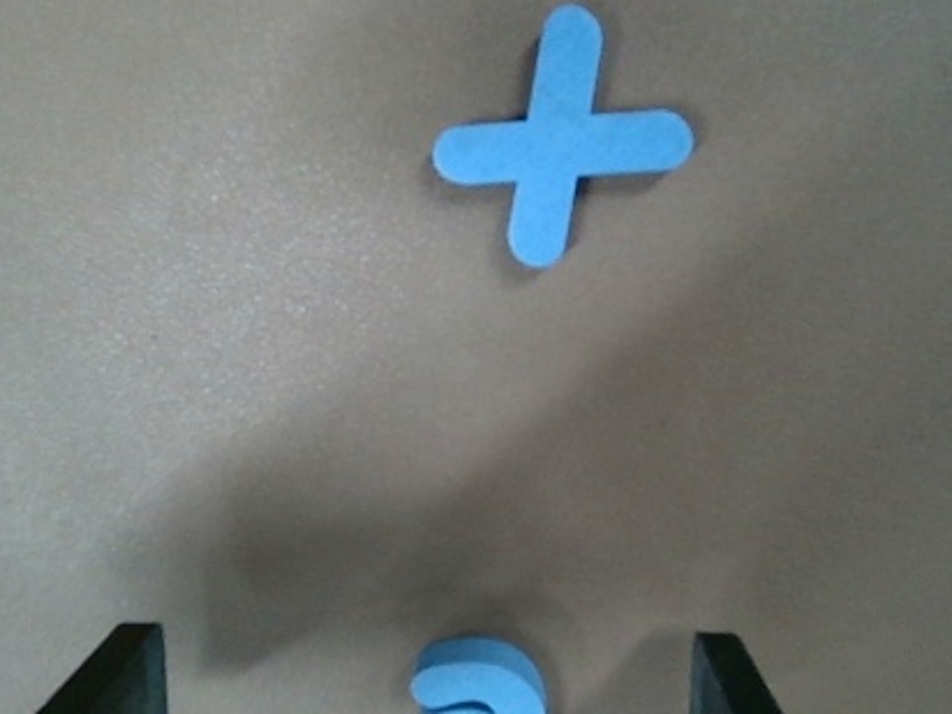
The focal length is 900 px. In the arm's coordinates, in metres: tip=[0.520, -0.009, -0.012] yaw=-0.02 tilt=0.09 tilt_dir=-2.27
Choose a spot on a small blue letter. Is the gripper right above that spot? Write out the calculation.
Small blue letter: at (481, 689)
Going straight down, the gripper lands at: (429, 674)
Offset right in the picture: about 0.011 m
Offset up in the picture: about 0.003 m
Picture right, in the arm's axes = (cos(yaw), sin(yaw)) = (cos(-0.02), sin(-0.02)) = (1.000, -0.020)
Picture up, in the arm's axes = (-sin(yaw), cos(yaw)) = (0.020, 1.000)
Move = offset right * picture right + offset up * picture up = 0.011 * (1.000, -0.020) + 0.003 * (0.020, 1.000) = (0.011, 0.003) m
Target = tip + move = (0.520, -0.009) + (0.011, 0.003) = (0.531, -0.006) m
Distance to move = sqrt(0.011^2 + 0.003^2) = 0.011 m
Lined up (within 0.02 m)? 0.011 < 0.02, so yes
